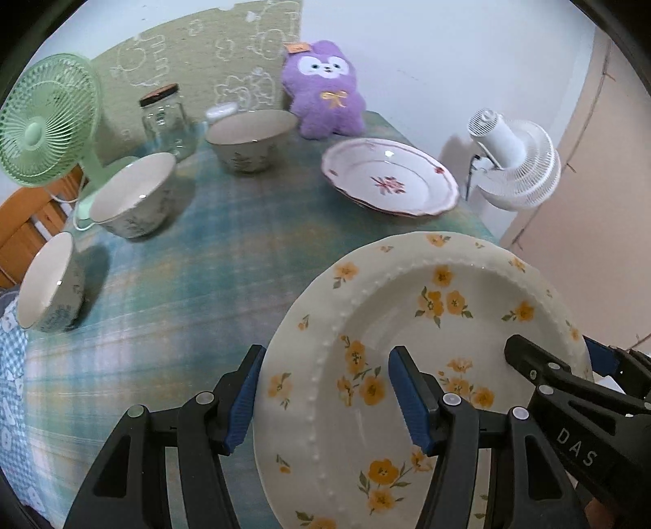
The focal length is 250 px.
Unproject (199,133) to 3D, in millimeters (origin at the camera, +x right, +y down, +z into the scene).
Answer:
(-262, -306, 392)

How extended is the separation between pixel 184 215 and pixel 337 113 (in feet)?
0.939

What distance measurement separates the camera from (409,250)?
135mm

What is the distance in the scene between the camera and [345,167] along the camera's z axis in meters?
0.304

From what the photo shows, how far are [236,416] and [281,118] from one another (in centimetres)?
36.1

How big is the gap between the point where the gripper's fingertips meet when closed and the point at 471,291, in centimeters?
9.3

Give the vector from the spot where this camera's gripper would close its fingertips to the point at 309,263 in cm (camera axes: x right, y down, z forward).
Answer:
(-1.8, -5.4, 10.5)

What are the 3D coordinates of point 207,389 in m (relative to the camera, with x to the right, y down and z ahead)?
(-0.095, 0.084, 0.169)

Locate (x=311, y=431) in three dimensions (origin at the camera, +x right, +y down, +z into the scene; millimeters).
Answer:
(-7, 58, 86)

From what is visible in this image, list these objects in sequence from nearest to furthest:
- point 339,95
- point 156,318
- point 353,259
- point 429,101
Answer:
point 353,259
point 156,318
point 339,95
point 429,101

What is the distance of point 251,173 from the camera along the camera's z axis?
0.315 m

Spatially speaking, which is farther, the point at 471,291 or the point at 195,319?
the point at 195,319

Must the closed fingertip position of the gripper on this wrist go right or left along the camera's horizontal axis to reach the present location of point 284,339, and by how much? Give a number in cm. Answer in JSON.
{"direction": "left", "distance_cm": 1.9}

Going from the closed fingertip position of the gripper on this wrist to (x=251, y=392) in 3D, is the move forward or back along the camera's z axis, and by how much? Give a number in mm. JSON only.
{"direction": "back", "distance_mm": 39}

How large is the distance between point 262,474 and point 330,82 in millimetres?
474

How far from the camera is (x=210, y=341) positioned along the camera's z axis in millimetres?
191

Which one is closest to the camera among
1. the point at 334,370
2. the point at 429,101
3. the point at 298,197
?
the point at 334,370

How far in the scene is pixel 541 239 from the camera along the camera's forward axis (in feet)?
2.739

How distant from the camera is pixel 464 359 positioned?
12.9 centimetres

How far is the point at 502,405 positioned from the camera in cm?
11.1

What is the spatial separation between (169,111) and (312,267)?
0.343m

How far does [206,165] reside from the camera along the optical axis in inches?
13.11

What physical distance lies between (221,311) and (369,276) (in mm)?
143

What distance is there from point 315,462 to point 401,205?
0.273 m

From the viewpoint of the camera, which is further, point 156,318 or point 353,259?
point 156,318

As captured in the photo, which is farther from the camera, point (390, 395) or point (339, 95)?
point (339, 95)

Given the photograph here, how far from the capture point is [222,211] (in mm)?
272
